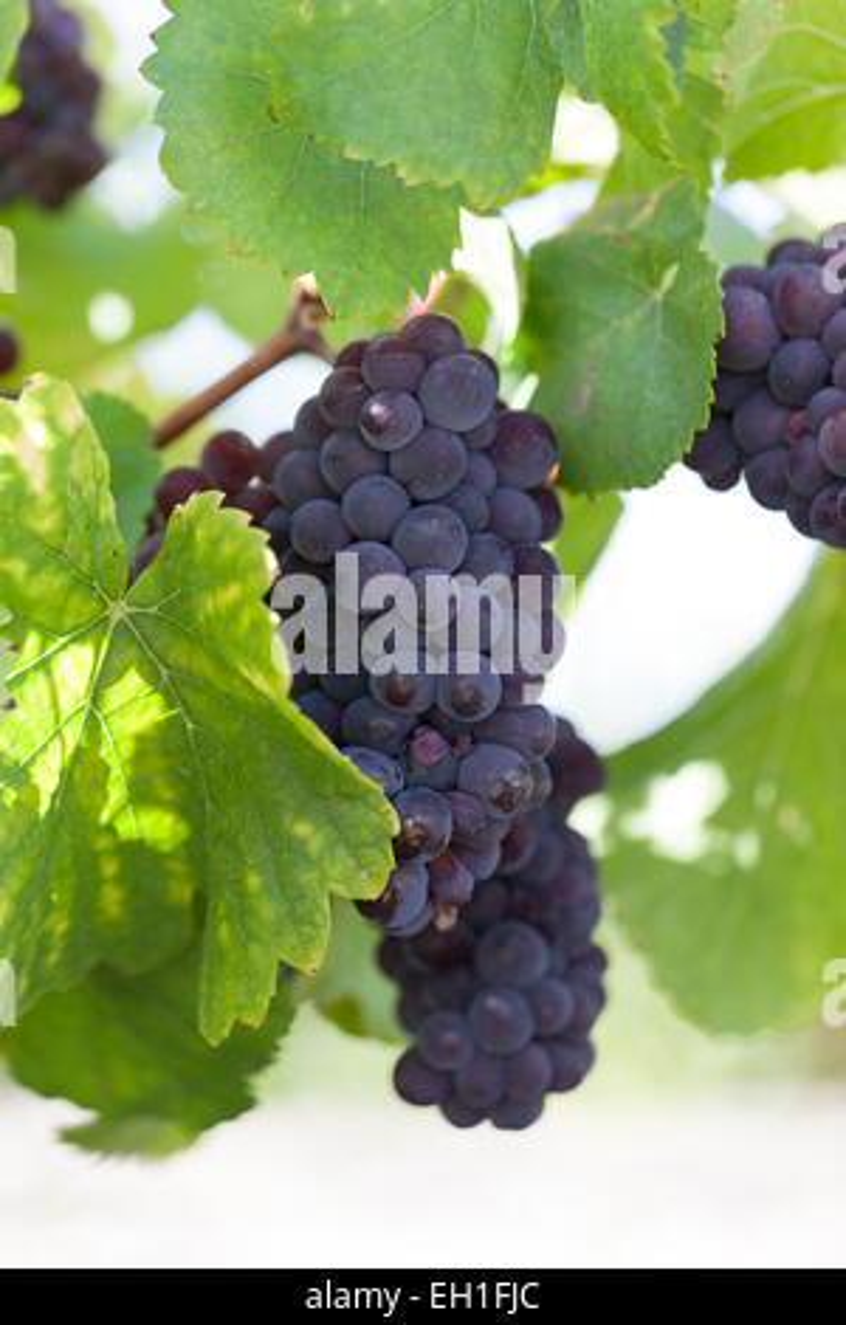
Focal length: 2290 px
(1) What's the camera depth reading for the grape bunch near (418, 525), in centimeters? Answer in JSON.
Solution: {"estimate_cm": 44.7}
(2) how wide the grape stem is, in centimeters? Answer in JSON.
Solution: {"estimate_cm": 0.5}
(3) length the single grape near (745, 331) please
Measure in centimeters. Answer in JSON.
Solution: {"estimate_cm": 1.7}
